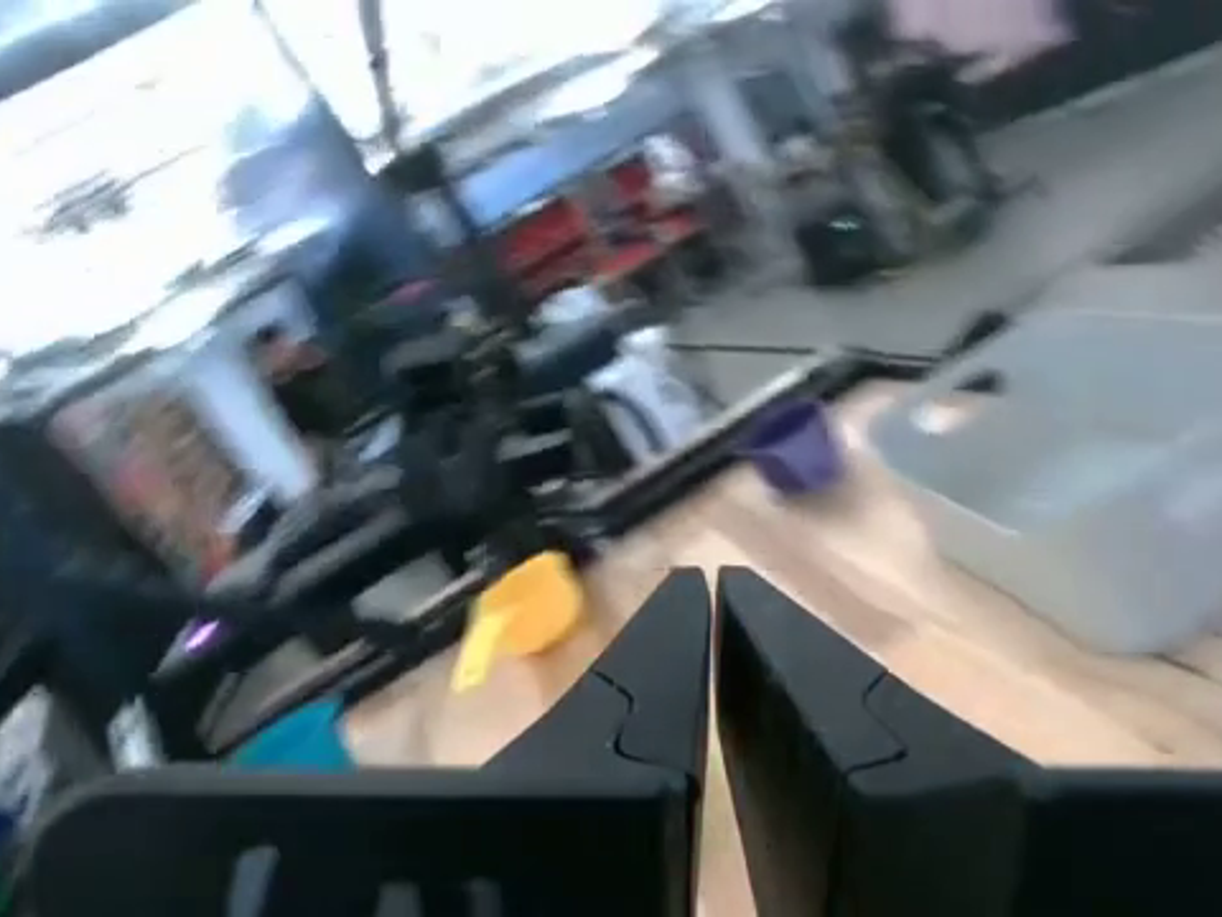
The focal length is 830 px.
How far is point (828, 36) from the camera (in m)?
4.835
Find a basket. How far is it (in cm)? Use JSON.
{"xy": [1136, 487], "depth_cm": 29.9}
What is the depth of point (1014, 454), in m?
0.492
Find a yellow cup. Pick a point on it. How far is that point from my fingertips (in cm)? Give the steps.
Where the fingertips would meet: pixel (719, 605), depth ≈ 10.9 cm
Yellow cup: pixel (525, 610), depth ≈ 62.7 cm
Forward = object depth - fingertip depth = 62.7 - 10.9 = 51.8 cm
Right of the fingertips ≈ -9.6 cm
Down from the fingertips ≈ 9.1 cm
Straight-line distance = √(forward² + right² + down²) = √(51.8² + (-9.6)² + 9.1²) = 53.5 cm
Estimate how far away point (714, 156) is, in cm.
515.1
